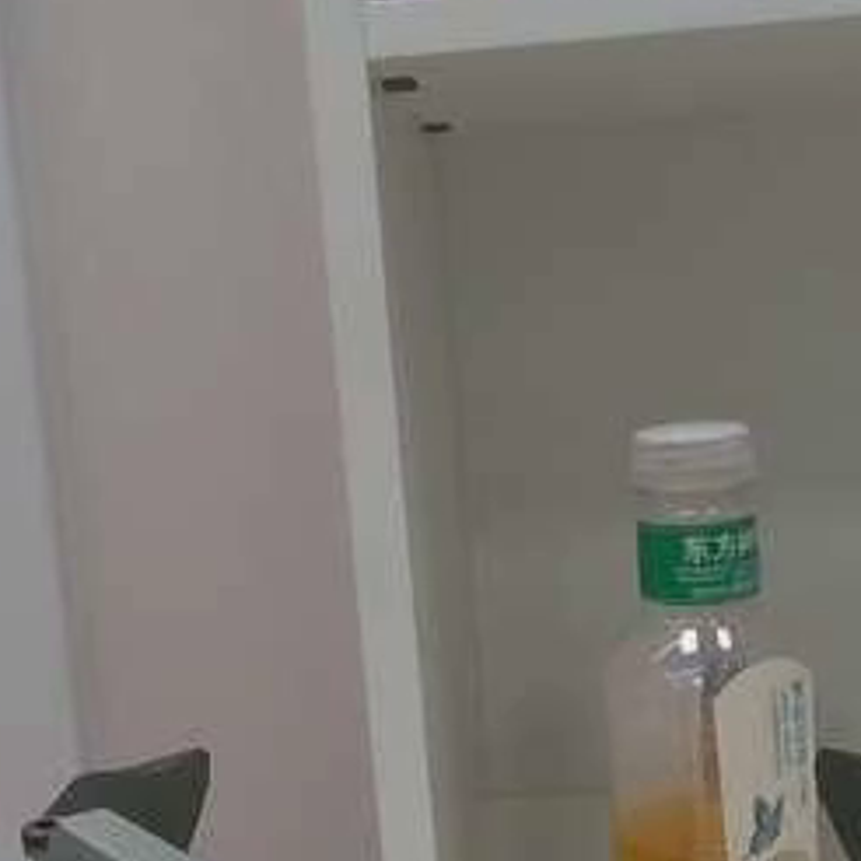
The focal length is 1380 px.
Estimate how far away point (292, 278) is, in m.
0.683
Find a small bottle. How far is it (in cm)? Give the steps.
Location: (694, 638)
Opposite edges: (616, 653), (745, 668)
Apparent size = sqrt((745 - 616)**2 + (668 - 653)**2) = 130 px
Physical size ~ 4.4 cm
Distance = focal length * physical size / apparent size = 1380 * 4.4 / 130 = 46.7 cm
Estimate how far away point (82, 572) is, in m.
0.717
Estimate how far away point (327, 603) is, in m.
0.704
